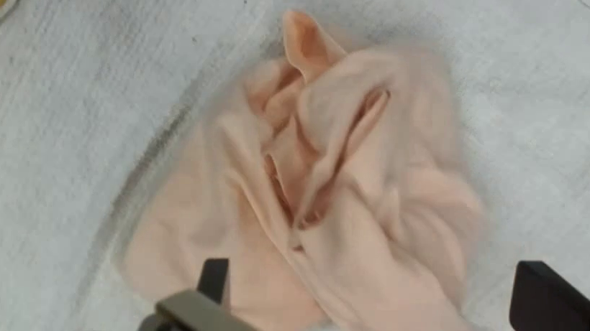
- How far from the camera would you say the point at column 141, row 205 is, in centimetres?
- It's about 31.8 cm away.
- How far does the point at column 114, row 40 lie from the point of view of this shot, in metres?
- Maybe 0.304 m.
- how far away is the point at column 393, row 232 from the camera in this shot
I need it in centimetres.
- Maybe 31.9 cm.
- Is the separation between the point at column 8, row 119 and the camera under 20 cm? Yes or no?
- No.
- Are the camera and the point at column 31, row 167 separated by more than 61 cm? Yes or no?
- No.
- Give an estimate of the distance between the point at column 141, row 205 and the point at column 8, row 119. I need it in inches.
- Around 3.7 in, point to point.
